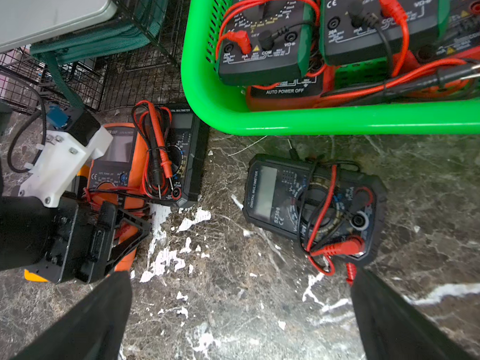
Q1. In the left-right direction, how far is the black multimeter seen at (310, 209) from the fingers? Answer in inches.
A1. 2.2 to the right

Q2. What lateral offset separates the green basket seen at (379, 121) from the gripper's fingertips? Answer in inches.
A2. 3.2 to the right

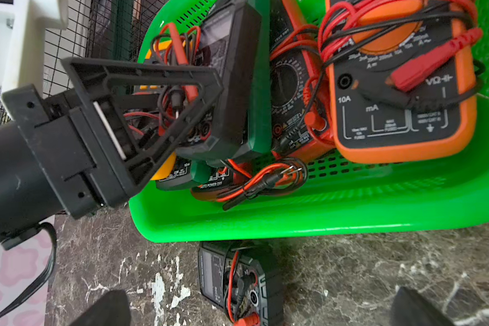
Q3. In the left-right direction, how far is the green basket seen at (339, 227) from the fingers? Answer in inches.
A3. 1.9 to the right

Q4. What lateral offset separates the small black multimeter seen at (243, 287) from the gripper's fingertips? Answer in inches.
A4. 0.6 to the left

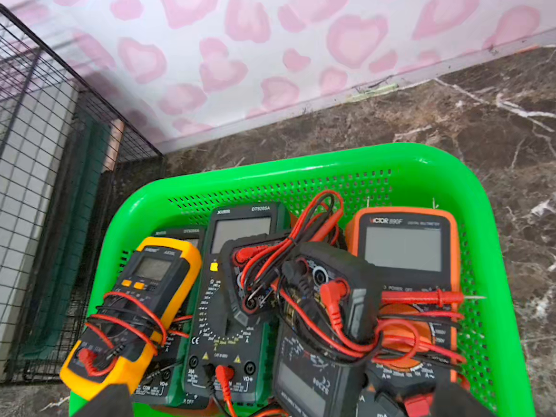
Q5. In the left-right direction, how far is the black multimeter seen at (301, 393) from the fingers? Answer in inches.
A5. 0.6 to the right

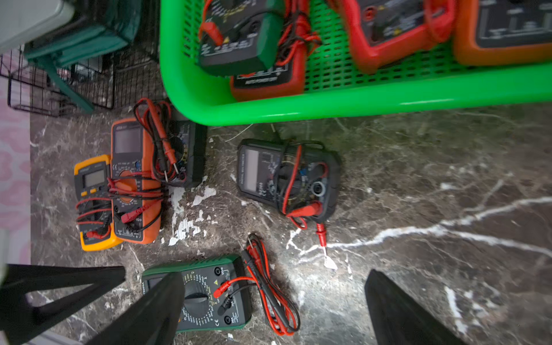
Q6. In the left-right direction, how far is the orange multimeter seen at (131, 185) from the fingers? Answer in inches.
A6. 8.1 to the left

